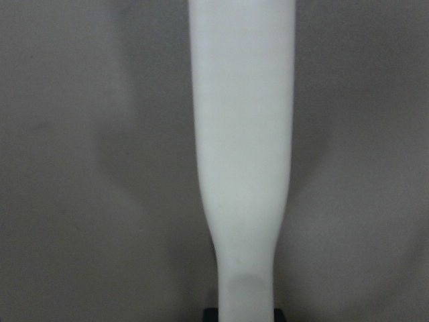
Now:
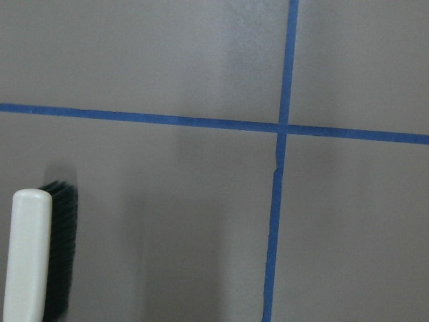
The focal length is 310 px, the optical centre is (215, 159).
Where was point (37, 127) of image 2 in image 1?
out of view
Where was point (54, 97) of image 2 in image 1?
out of view
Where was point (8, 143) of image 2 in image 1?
out of view
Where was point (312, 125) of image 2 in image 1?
out of view
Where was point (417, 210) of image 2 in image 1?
out of view
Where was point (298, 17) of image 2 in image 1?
out of view
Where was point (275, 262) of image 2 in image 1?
out of view
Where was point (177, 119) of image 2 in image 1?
out of view
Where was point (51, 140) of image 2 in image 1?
out of view
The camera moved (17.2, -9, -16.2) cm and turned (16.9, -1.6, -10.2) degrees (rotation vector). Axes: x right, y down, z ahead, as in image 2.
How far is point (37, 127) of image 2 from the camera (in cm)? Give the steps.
In image 1: out of view, so can't triangulate
Estimated depth ≈ 35.8 cm
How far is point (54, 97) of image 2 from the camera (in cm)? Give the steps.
In image 1: out of view, so can't triangulate
Estimated depth ≈ 35.7 cm
